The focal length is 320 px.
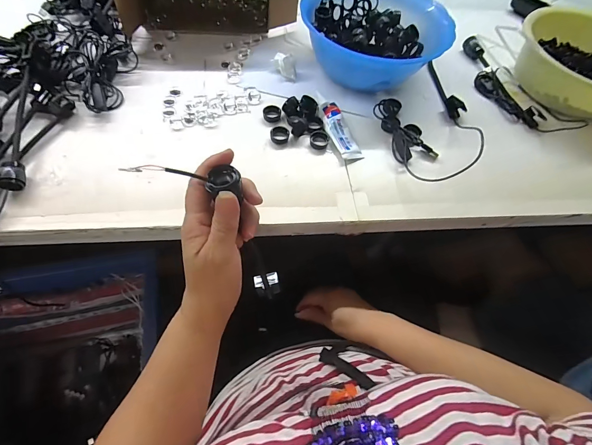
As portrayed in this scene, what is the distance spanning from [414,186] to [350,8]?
365 millimetres

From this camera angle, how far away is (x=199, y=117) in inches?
18.91

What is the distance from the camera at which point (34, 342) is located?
896 mm

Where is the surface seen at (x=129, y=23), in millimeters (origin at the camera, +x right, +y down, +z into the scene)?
(-286, -341, 518)

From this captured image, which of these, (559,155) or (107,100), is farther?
(559,155)

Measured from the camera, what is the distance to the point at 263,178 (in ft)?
1.492

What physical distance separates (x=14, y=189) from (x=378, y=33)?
0.631 m

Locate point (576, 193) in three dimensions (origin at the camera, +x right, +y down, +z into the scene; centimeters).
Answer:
(44.1, -4.7, 53.1)

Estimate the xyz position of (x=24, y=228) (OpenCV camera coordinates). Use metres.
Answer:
(-0.331, 0.006, 0.365)

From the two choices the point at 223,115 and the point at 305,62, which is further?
the point at 305,62

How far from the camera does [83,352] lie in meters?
0.916

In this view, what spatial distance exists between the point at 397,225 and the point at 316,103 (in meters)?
0.230

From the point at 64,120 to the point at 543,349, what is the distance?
0.979 meters

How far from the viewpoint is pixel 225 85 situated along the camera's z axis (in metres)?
0.524

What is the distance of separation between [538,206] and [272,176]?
1.467 feet

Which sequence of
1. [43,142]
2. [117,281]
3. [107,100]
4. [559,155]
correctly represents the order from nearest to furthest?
[43,142]
[107,100]
[559,155]
[117,281]

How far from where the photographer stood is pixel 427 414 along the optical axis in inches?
9.75

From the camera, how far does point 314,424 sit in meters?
0.255

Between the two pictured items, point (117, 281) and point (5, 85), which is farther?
point (117, 281)

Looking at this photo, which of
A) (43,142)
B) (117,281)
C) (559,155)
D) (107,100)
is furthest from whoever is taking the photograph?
(117,281)

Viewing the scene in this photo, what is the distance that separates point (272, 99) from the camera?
519mm

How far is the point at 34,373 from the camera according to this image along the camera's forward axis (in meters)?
0.875

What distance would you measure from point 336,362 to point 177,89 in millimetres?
470
